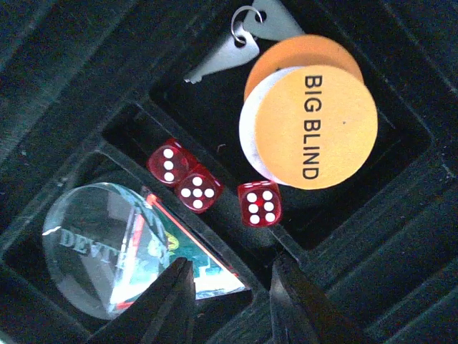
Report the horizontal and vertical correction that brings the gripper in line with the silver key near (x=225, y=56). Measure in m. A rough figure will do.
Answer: left 0.00, then up 0.06
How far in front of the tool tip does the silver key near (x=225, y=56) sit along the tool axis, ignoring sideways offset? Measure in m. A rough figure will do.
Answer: 0.06
